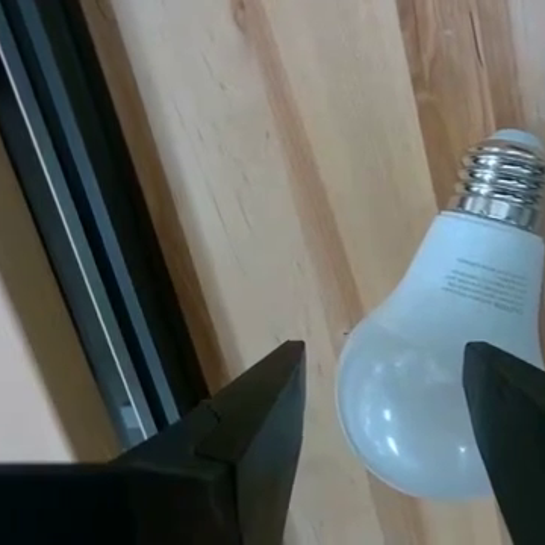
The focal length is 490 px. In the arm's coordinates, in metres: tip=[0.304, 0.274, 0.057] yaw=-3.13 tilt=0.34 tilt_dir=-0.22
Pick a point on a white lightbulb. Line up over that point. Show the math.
White lightbulb: pixel (435, 356)
Spot straight below the gripper: (397, 345)
Offset right in the image: about 0.009 m
Offset up in the image: about -0.001 m
Image right, in the arm's axes = (cos(yaw), sin(yaw)) = (cos(-3.13), sin(-3.13)) = (-1.000, -0.012)
Image up, in the arm's axes = (-sin(yaw), cos(yaw)) = (0.012, -1.000)
Move = offset right * image right + offset up * image up = 0.009 * (-1.000, -0.012) + (-0.001) * (0.012, -1.000) = (-0.009, 0.001) m
New position = tip + move = (0.304, 0.274) + (-0.009, 0.001) = (0.295, 0.275) m
Distance to move = sqrt((-0.009)^2 + 0.001^2) = 0.009 m
Lined up before the move (within 0.02 m)? 0.009 < 0.02, so yes
